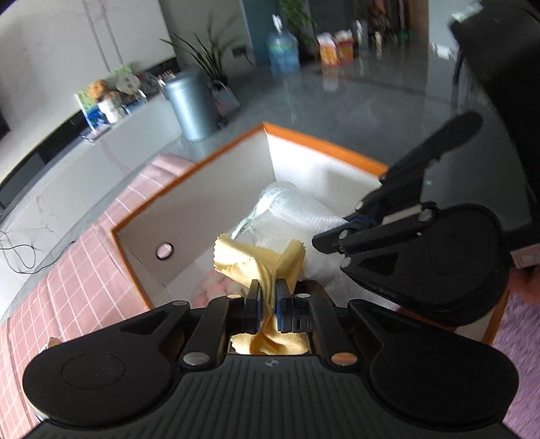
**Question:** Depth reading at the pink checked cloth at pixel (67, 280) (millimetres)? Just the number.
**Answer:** 303

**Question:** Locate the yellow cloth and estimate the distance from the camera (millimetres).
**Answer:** (256, 260), 141 millimeters

